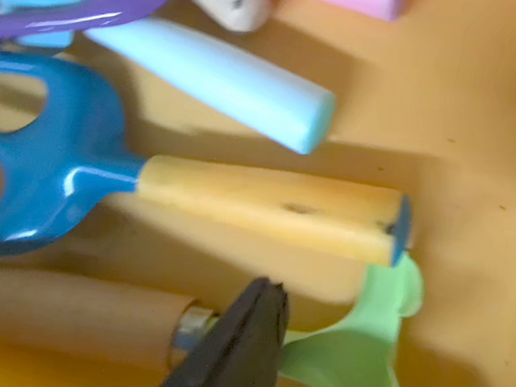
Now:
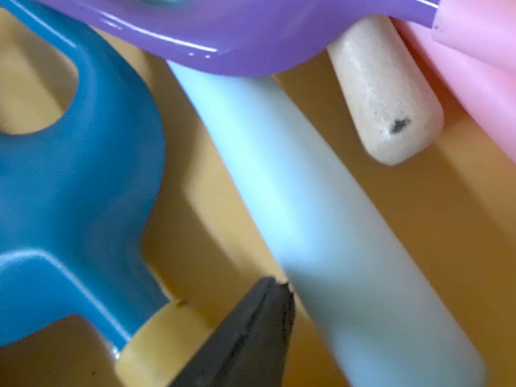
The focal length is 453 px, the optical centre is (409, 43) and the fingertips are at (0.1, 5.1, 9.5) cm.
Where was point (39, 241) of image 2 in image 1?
[70, 164]
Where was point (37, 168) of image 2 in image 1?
[46, 131]
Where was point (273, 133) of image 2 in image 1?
[172, 41]
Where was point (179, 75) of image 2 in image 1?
[102, 37]
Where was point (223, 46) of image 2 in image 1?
[121, 8]
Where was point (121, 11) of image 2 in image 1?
[52, 16]
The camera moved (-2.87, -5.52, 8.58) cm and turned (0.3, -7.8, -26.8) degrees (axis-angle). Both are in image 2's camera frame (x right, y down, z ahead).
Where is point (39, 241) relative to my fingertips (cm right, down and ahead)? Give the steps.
Match in image 1: (70, 164)
Lens distortion: small
Without the rotation = (70, 164) rotated by (-0.3, 7.8, 26.8) degrees = (140, 18)
Shift in y = 18 − 241 = -223 px
Pixels from centre = 18 − 43 = -25 px
Depth = (focal length × move down − pixels from centre × move ahead) ÷ shift = (453 × (-5.52) − (-25) × 8.58) ÷ (-223) = (-2500.56 − (-214.5)) ÷ (-223) = -2286.06 ÷ (-223) = 10.3 cm
Right of the camera ≈ -8.5 cm
Down from the camera ≈ 4.2 cm
Offset = (right, down, depth) − fingertips = (-8.5, 4.2, 10.3) − (0.1, 5.1, 9.5) = (-8.6, -0.9, 0.8) cm
Would the fingertips close on that exact spot? no
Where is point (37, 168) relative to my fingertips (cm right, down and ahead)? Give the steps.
Match in image 1: (46, 131)
Lens distortion: small
Without the rotation = (46, 131) rotated by (-0.3, 7.8, 26.8) degrees = (135, -19)
Shift in y = -19 − 168 = -187 px
Pixels from centre = -19 − 43 = -62 px
Depth = (focal length × move down − pixels from centre × move ahead) ÷ shift = (453 × (-5.52) − (-62) × 8.58) ÷ (-187) = (-2500.56 − (-531.96)) ÷ (-187) = -1968.6 ÷ (-187) = 10.5 cm
Right of the camera ≈ -8.7 cm
Down from the camera ≈ 2.7 cm
Offset = (right, down, depth) − fingertips = (-8.7, 2.7, 10.5) − (0.1, 5.1, 9.5) = (-8.8, -2.4, 1.0) cm
Would the fingertips close on that exact spot? no
